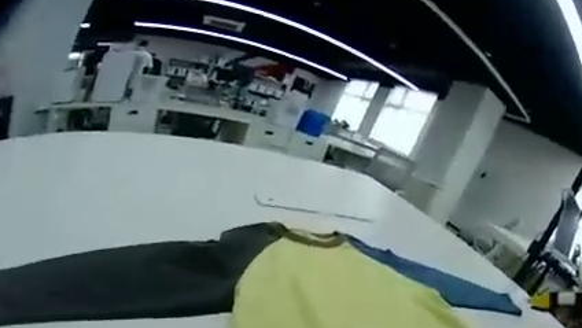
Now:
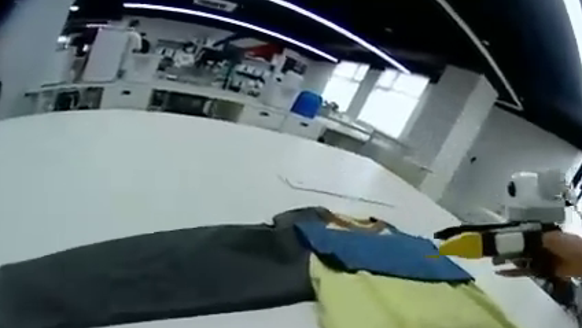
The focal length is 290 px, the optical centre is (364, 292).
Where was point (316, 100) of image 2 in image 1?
[321, 119]
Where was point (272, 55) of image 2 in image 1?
[283, 74]
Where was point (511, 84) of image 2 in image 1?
[517, 96]
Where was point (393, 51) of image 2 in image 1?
[400, 68]
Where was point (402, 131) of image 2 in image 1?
[413, 148]
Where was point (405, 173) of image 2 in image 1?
[411, 190]
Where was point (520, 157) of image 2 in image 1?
[530, 170]
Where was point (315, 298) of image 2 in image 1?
[232, 311]
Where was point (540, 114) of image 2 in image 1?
[548, 126]
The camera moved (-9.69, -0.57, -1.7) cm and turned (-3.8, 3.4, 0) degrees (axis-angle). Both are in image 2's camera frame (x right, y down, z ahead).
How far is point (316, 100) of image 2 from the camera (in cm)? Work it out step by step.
Same point in image 1: (321, 119)
Lens distortion: too large to triangulate
Estimated depth ≈ 229.9 cm
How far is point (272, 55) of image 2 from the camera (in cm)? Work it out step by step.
Same point in image 1: (283, 74)
Lens distortion: too large to triangulate
Estimated depth ≈ 445.5 cm
